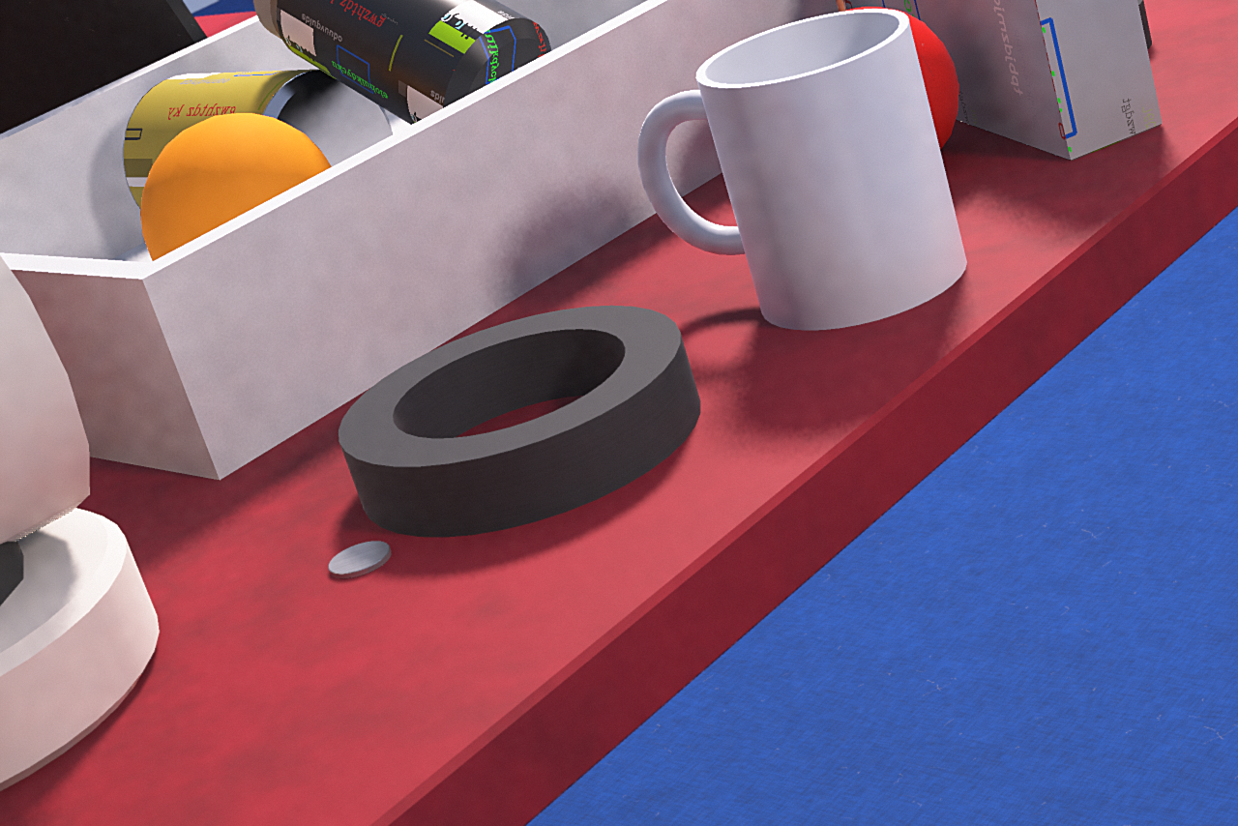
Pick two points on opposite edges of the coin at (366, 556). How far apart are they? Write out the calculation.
Real span ≈ 1.9 cm
Edges: (329, 570), (390, 549)
Apparent span = √((390 - 329)² + (570 - 549)²) = 65 px
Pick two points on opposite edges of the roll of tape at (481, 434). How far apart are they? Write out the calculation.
Real span ≈ 10.8 cm
Edges: (352, 476), (690, 367)
Apparent span = √((690 - 352)² + (476 - 367)²) = 355 px
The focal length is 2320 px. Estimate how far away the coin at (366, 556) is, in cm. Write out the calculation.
Depth = focal length · real span / apparent span = 2320 · 1.9 / 65 = 67.8 cm
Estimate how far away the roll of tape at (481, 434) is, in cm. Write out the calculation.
Depth = focal length · real span / apparent span = 2320 · 10.8 / 355 = 70.6 cm
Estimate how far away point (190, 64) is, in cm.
110.2
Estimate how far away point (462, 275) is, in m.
0.855
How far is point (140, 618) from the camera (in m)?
0.661
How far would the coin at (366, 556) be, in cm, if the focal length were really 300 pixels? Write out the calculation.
Depth = focal length · real span / apparent span = 300 · 1.9 / 65 = 8.8 cm
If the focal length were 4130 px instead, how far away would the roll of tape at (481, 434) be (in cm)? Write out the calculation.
Depth = focal length · real span / apparent span = 4130 · 10.8 / 355 = 125.6 cm
